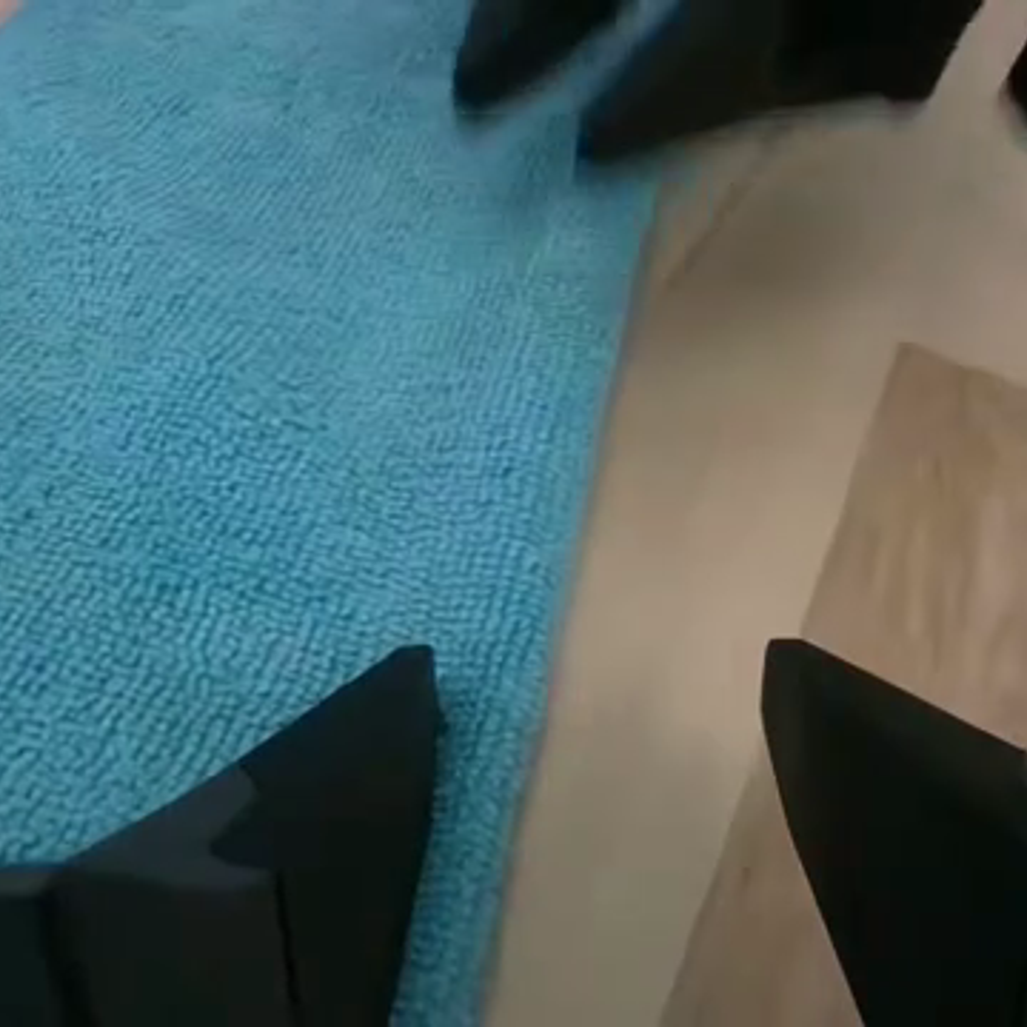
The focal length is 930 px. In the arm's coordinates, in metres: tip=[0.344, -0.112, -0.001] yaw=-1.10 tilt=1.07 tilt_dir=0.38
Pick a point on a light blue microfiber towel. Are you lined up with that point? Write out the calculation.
Light blue microfiber towel: at (92, 426)
Going straight down, the gripper lands at: (582, 714)
Offset right in the image ~ -0.071 m
Offset up in the image ~ 0.042 m
Image right, in the arm's axes = (cos(yaw), sin(yaw)) = (cos(-1.10), sin(-1.10)) = (0.454, -0.891)
Image up, in the arm's axes = (-sin(yaw), cos(yaw)) = (0.891, 0.454)
Move = offset right * image right + offset up * image up = -0.071 * (0.454, -0.891) + 0.042 * (0.891, 0.454) = (0.005, 0.082) m
Goal = tip + move = (0.344, -0.112) + (0.005, 0.082) = (0.349, -0.030) m
Distance to move = sqrt(0.005**2 + 0.082**2) = 0.082 m
Lined up (within 0.02 m)? 0.082 >= 0.02, so no
